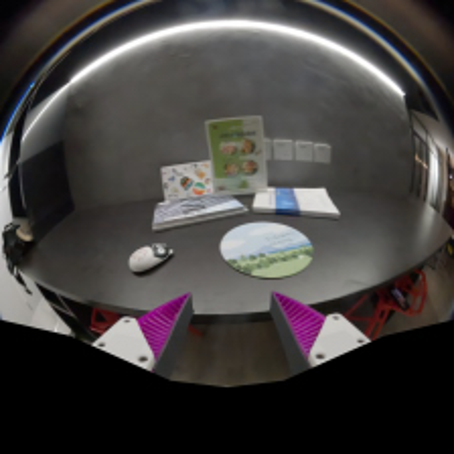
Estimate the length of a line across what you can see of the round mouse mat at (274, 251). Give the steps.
True span ≈ 20.9 cm
Edge pixels: (221, 251), (313, 251)
Span in the image = 313 - 221 = 92 px
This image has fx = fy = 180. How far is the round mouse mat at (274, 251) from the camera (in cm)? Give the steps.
Distance = focal length * true span / span in the image = 180 * 20.9 / 92 = 40.9 cm
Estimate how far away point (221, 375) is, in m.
0.762
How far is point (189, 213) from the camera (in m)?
0.572
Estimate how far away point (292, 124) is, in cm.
64.4
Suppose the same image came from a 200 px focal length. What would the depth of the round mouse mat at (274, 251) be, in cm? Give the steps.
Distance = focal length * true span / span in the image = 200 * 20.9 / 92 = 45.4 cm
